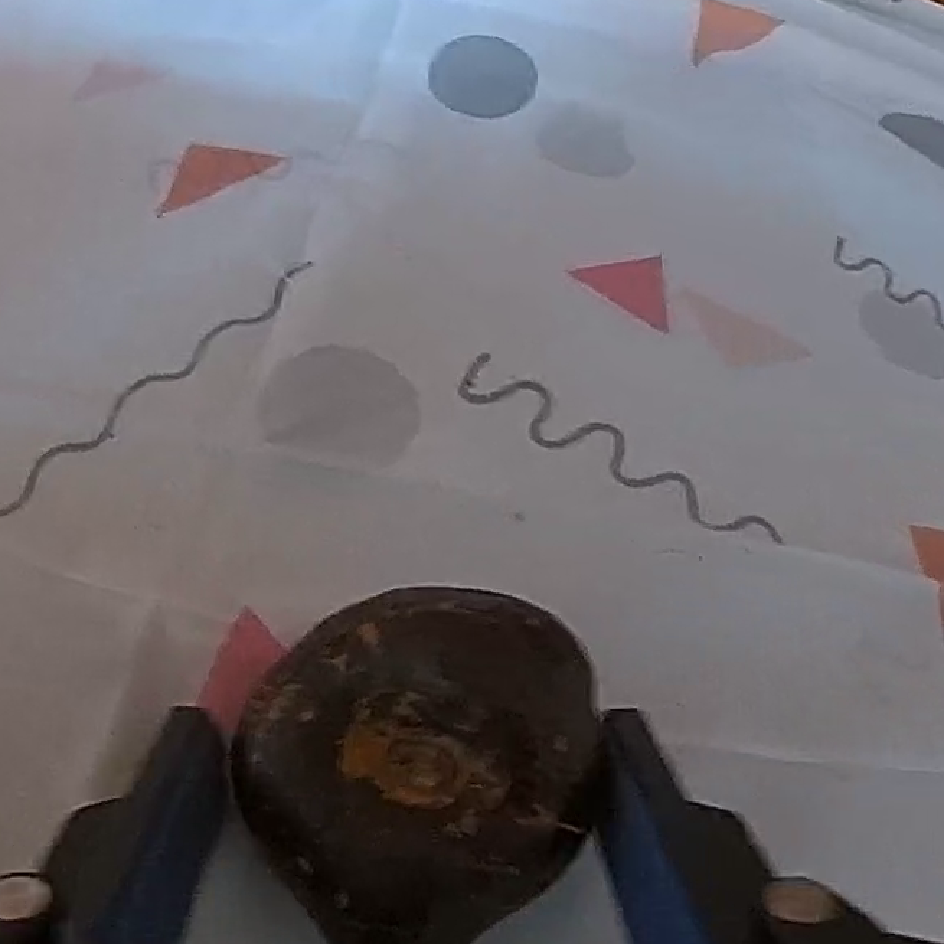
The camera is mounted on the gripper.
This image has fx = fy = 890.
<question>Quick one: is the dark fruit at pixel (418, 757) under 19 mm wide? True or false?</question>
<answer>False</answer>
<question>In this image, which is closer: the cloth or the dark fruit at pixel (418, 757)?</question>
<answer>dark fruit</answer>
